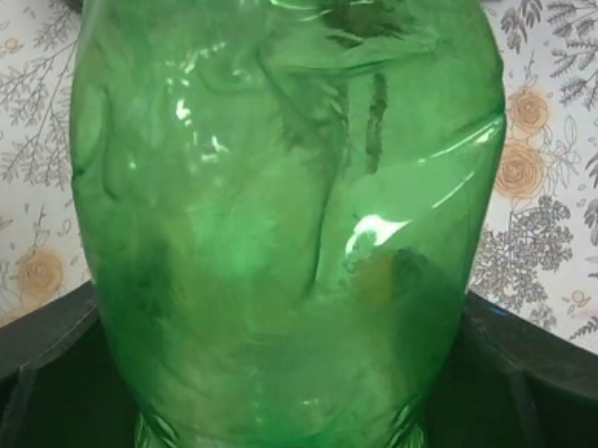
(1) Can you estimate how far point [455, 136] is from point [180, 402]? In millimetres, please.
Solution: About 46 mm, straight-line.
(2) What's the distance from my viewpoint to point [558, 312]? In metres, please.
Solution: Roughly 0.391 m from the viewpoint.
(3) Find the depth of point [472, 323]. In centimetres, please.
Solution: Roughly 9.7 cm from the viewpoint.
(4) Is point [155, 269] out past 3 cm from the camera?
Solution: yes
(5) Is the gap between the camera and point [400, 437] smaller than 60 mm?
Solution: no
